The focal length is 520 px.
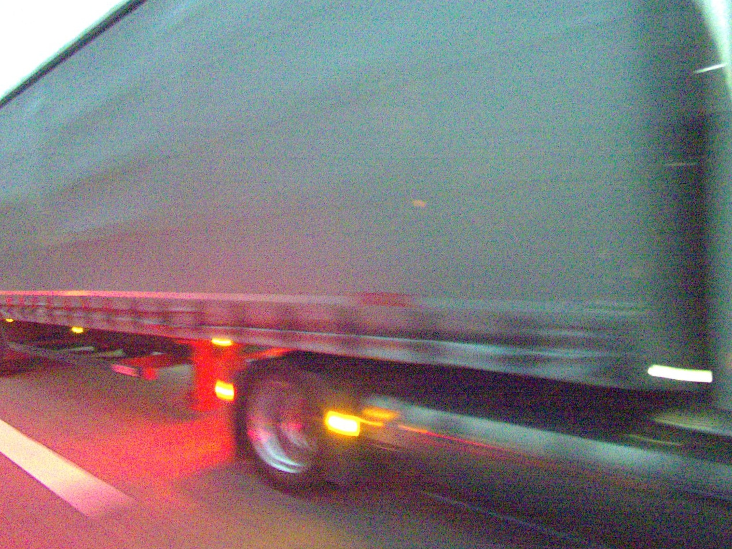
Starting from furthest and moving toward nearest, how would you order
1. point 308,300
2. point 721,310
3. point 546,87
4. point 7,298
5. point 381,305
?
point 7,298 > point 308,300 > point 381,305 > point 546,87 > point 721,310

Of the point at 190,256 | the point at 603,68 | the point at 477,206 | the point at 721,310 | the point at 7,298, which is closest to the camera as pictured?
the point at 721,310

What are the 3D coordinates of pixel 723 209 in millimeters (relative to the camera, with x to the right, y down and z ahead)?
(1276, -227, 1831)

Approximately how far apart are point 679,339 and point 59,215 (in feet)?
20.4

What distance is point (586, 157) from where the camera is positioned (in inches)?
84.3

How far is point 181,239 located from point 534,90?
9.84ft

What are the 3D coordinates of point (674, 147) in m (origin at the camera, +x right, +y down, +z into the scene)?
(1.17, -0.47, 1.94)

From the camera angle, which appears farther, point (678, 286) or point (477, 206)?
point (477, 206)

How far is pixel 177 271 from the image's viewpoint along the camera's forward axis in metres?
4.26

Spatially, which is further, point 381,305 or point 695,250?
point 381,305

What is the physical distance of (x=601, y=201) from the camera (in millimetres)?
2118

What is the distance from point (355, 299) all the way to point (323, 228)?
0.49 metres

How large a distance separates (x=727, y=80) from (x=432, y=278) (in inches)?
56.3

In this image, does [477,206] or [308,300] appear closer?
[477,206]

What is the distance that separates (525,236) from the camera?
2335 mm

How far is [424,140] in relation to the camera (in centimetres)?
267

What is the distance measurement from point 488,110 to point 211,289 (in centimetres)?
232

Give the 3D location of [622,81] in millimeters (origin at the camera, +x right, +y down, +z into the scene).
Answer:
(1020, -746, 2034)

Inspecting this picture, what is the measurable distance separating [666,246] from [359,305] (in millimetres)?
1569

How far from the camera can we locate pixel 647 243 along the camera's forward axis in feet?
6.57

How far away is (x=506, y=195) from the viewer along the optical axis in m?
2.40

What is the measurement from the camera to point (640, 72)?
6.59 ft

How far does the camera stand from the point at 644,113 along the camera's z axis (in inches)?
78.5
